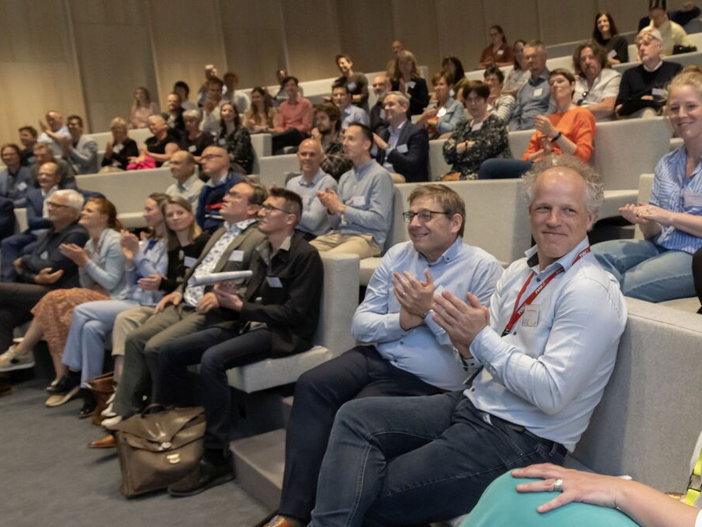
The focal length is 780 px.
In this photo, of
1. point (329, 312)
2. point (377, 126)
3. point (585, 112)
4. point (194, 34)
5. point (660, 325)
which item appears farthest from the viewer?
point (194, 34)

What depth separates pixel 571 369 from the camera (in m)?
1.68

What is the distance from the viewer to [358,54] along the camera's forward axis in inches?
605

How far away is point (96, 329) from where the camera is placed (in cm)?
425

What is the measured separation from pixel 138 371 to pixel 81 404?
37.2 inches

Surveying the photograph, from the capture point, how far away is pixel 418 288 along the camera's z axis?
2275 millimetres

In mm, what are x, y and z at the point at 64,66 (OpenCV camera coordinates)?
(-4277, -2946, 12042)

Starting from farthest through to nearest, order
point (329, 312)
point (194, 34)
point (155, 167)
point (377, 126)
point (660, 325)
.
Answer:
1. point (194, 34)
2. point (155, 167)
3. point (377, 126)
4. point (329, 312)
5. point (660, 325)

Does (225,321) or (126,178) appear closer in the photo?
(225,321)

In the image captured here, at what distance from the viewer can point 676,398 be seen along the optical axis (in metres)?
1.58

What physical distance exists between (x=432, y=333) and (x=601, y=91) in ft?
10.7

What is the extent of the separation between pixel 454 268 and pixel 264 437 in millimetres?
1204

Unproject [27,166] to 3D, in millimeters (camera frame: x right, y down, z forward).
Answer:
(-2989, -900, 7473)

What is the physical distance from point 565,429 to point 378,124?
15.9ft

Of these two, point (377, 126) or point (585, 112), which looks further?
point (377, 126)

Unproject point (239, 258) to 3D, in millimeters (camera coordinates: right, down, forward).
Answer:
(-505, -21, 3621)

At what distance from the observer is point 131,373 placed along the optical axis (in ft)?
12.2

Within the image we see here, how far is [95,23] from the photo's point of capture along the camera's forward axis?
12310mm

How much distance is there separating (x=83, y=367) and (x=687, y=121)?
10.6ft

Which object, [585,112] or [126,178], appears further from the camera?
[126,178]

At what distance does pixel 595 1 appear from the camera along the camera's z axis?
11678mm

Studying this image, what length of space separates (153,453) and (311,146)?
6.98 ft

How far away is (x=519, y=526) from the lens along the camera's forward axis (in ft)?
4.07
